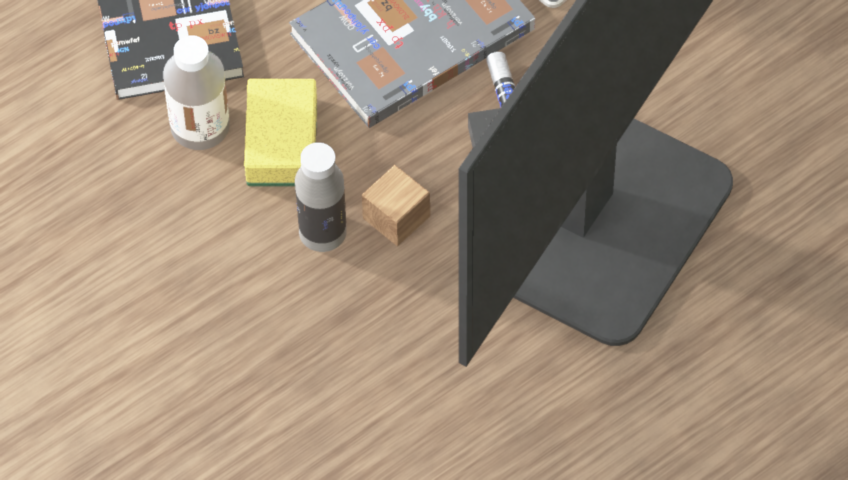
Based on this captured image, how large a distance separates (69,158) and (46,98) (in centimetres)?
7.1

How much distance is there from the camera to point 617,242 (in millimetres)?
3067

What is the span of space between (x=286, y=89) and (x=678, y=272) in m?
0.400

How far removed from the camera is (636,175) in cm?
310.4

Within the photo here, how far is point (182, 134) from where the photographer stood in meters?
3.117

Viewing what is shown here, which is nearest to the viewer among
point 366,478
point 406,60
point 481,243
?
point 481,243

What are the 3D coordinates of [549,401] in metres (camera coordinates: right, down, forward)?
(0.111, 0.143, 2.996)

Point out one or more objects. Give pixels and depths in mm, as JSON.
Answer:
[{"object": "monitor", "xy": [585, 181], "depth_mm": 2939}, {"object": "bottle", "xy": [320, 199], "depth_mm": 2999}]

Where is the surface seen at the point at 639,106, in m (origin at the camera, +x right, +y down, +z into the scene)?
(0.190, -0.118, 2.991)

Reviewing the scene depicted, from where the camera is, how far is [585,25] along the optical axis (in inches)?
106.59

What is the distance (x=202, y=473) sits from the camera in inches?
116.63

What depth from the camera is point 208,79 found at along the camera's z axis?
3.055m

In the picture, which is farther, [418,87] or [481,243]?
[418,87]

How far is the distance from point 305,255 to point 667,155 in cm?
34.6

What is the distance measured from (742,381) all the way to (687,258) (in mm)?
131

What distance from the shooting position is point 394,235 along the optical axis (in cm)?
306.5

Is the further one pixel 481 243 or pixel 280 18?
pixel 280 18

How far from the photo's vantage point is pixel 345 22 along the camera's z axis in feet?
10.440
